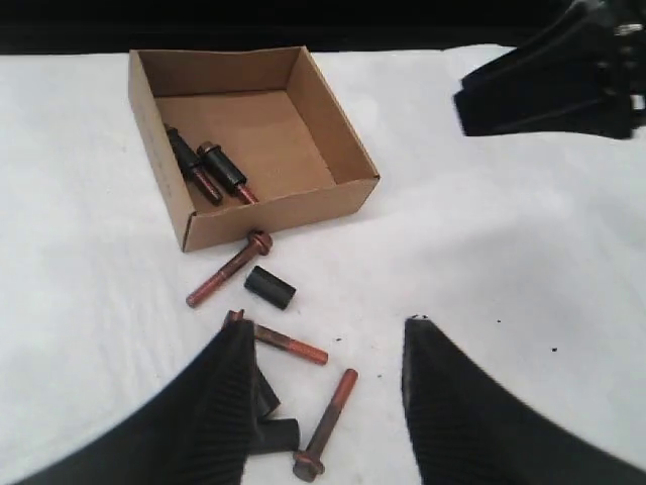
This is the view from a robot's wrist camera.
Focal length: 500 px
<question>Give me the depth of the copper-coloured bolt near (291,346). I need it in mm. Roughly is fine. Use a full sentence.</question>
<answer>The camera's distance to the copper-coloured bolt near (291,346) comes out to 328 millimetres.</answer>
<question>Which one's further back, the surface at (222,455) or the surface at (51,254)? Answer in a sentence.</question>
<answer>Of the surface at (222,455) and the surface at (51,254), the one sitting further away is the surface at (51,254).</answer>
<question>Tell me if the surface at (380,85) is farther away than the black sleeve near (268,289). Yes or no?</question>
<answer>yes</answer>
<question>For this image, determine the depth of the surface at (392,159). I need it in mm. Roughly is fine. Answer in a sentence.</question>
<answer>The surface at (392,159) lies at roughly 477 millimetres from the camera.</answer>
<question>Farther one, the surface at (406,113) or the cardboard box near (273,207)? Answer in a sentence.</question>
<answer>Of the surface at (406,113) and the cardboard box near (273,207), the one farther from the camera is the surface at (406,113).</answer>
